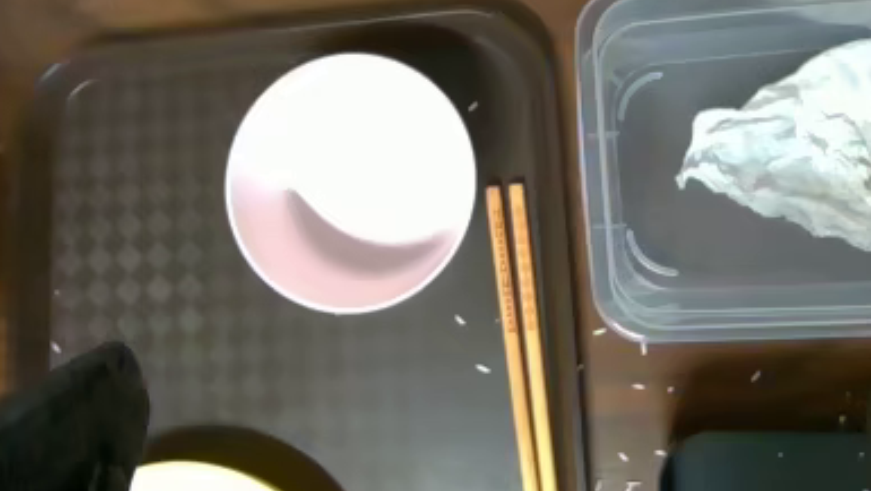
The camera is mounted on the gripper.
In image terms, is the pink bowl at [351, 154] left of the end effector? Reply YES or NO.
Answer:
YES
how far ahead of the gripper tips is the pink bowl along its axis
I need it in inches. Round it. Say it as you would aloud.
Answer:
eleven inches
